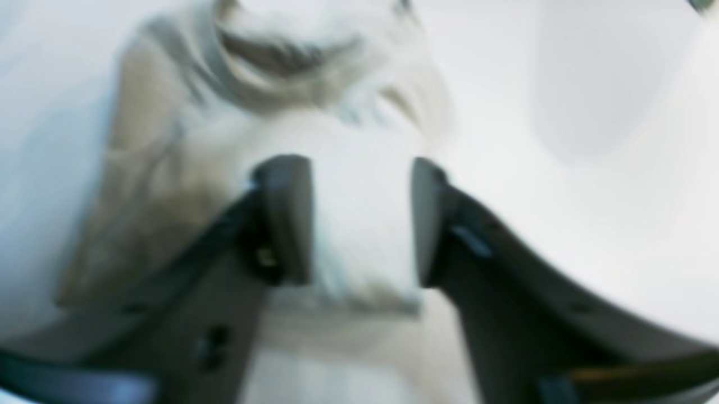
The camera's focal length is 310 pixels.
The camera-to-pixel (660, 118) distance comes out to 25cm.
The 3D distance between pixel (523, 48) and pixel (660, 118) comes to 12cm.
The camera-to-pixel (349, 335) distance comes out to 19cm.
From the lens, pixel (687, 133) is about 24cm away.
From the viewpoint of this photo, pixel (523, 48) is 26cm away.
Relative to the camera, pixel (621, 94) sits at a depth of 25cm.
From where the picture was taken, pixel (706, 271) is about 21cm away.
